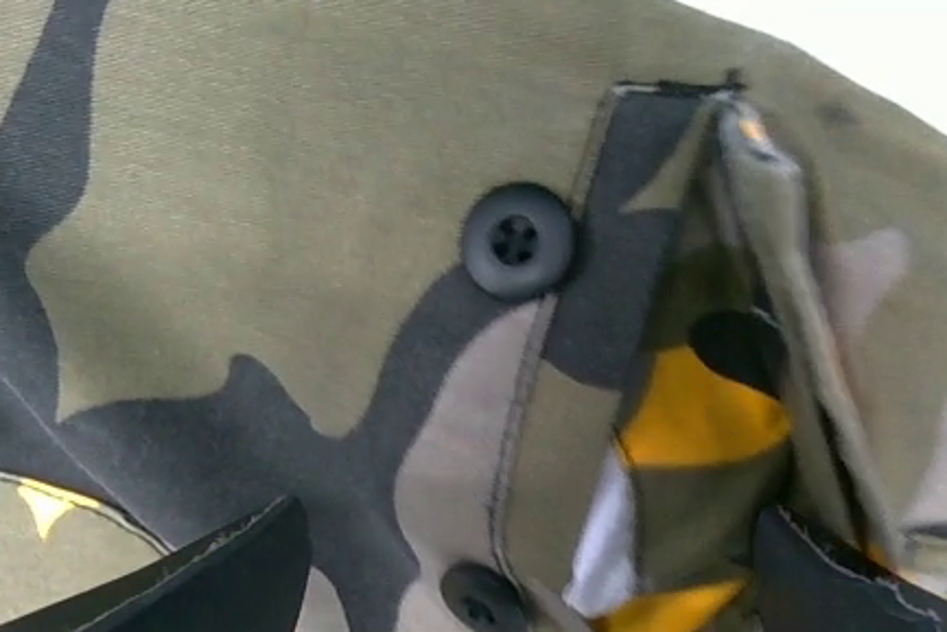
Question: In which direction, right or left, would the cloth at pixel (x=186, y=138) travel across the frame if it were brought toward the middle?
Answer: right

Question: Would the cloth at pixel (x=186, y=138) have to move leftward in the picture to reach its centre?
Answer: no

